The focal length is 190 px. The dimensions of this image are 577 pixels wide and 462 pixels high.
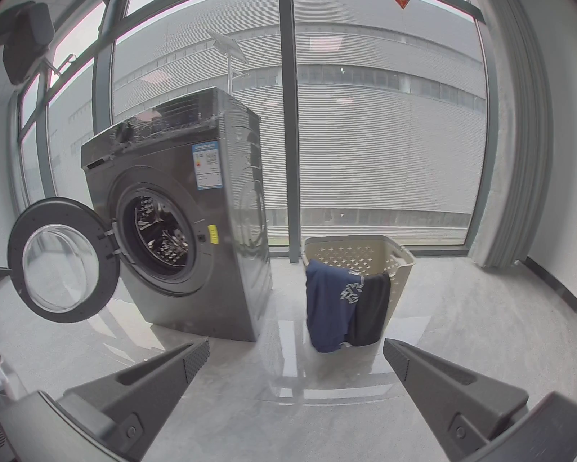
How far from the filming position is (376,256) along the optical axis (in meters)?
0.766

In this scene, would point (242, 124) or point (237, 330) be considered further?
point (237, 330)

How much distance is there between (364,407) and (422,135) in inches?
57.60

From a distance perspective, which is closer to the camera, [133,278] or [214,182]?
[214,182]

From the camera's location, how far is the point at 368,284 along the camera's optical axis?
51.7 cm

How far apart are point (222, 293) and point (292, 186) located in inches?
27.76

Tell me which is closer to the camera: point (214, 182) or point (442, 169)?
point (214, 182)

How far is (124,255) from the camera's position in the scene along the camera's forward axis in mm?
571

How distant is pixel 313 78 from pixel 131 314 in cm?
168.7

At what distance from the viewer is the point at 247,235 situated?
591mm

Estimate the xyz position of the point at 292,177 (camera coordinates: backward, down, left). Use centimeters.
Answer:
(-103.2, -30.0, -2.3)

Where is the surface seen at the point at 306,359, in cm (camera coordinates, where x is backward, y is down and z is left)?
(-59.4, 47.0, -6.6)

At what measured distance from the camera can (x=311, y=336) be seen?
53.7cm

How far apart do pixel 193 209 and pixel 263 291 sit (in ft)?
1.544

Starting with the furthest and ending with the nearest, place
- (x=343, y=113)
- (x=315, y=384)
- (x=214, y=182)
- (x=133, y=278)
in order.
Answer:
(x=343, y=113) > (x=133, y=278) > (x=315, y=384) > (x=214, y=182)

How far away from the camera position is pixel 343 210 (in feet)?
4.063

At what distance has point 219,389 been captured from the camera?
1.579ft

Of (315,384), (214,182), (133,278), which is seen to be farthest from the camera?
(133,278)

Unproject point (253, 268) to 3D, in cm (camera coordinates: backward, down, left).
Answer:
(-64.5, 13.2, 12.3)

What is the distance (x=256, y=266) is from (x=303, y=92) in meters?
1.019

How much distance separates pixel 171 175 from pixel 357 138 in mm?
1046

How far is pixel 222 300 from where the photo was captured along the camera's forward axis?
1.882 feet

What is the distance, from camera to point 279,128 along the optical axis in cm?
103.9
